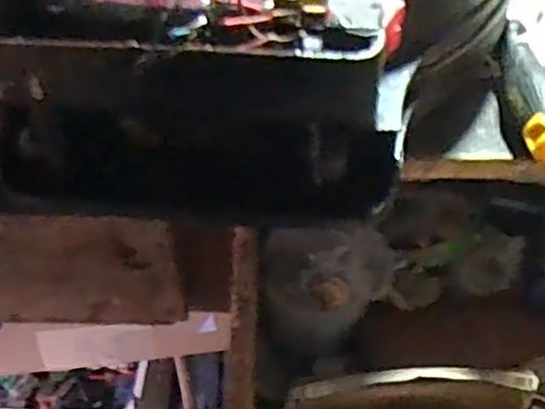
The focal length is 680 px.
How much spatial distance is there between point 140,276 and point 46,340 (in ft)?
1.195

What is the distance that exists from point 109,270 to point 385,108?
264 mm

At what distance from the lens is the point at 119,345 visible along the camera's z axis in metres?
0.805

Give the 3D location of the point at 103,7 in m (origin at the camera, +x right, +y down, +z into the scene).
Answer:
(-0.071, -0.081, 0.292)

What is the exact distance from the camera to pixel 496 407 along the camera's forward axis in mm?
434

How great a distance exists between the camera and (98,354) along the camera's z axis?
797mm

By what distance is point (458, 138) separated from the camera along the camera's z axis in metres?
0.375

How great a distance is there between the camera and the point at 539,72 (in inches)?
14.40

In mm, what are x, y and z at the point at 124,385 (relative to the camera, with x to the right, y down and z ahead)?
(-188, 232, 848)

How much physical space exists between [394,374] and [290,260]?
0.364ft

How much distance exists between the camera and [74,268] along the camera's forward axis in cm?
48.2

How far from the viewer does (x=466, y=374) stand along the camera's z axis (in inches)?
16.28

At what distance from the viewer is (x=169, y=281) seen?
19.18 inches

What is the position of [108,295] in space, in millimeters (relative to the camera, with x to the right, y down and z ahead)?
(-123, 70, 505)

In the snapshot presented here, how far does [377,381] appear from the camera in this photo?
1.371 ft
